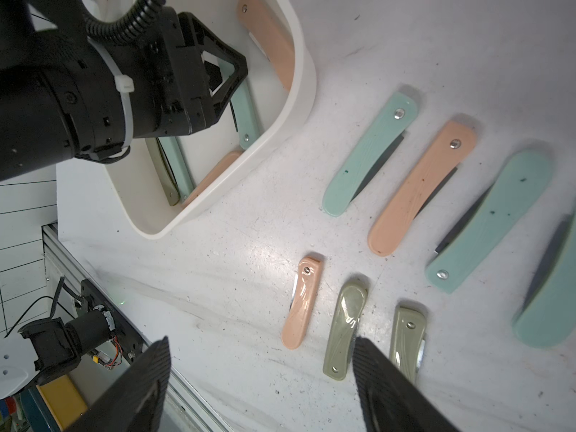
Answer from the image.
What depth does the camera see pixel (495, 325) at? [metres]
0.189
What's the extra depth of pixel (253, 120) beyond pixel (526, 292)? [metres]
0.054
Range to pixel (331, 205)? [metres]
0.213
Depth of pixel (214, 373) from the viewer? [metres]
0.332
